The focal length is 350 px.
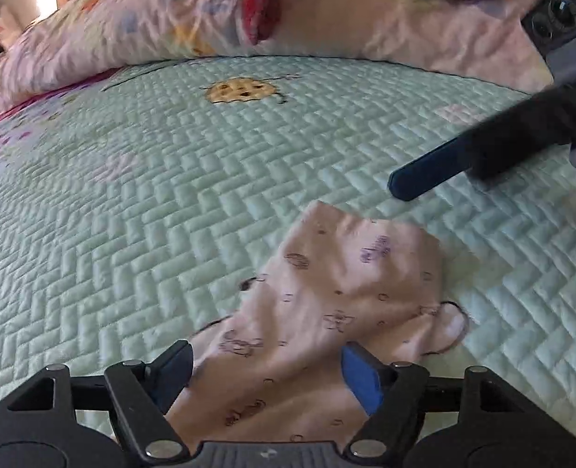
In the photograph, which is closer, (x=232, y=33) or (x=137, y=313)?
(x=137, y=313)

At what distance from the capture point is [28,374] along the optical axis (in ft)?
0.549

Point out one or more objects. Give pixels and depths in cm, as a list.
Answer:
- beige printed garment (337, 297): 17.6 cm
- bed (86, 205): 28.8 cm

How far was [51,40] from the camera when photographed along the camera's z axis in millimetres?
640

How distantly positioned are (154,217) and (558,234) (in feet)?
0.992

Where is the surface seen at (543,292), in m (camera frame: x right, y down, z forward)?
(0.155, 0.031, 0.166)

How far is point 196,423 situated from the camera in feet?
0.431

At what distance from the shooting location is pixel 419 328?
16.5cm

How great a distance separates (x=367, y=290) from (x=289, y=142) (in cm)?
17.2

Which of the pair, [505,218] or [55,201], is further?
[55,201]

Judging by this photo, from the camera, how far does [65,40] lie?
0.597 meters

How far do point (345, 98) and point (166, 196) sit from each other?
215mm

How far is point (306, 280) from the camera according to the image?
186 mm

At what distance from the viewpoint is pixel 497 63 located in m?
0.359

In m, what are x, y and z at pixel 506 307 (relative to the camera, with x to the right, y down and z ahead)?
(0.123, 0.038, 0.164)

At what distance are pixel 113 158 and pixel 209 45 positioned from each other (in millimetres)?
299

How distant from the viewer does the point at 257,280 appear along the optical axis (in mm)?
194
